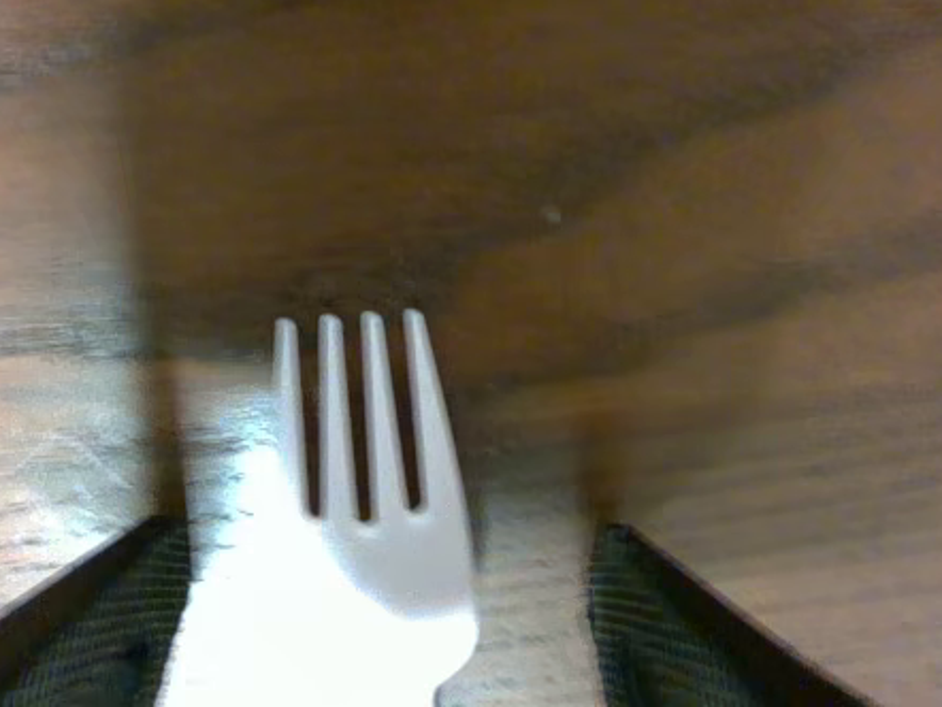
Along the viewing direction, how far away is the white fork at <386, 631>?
9.2cm.

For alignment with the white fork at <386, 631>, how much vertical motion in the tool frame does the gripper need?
0.5cm down.

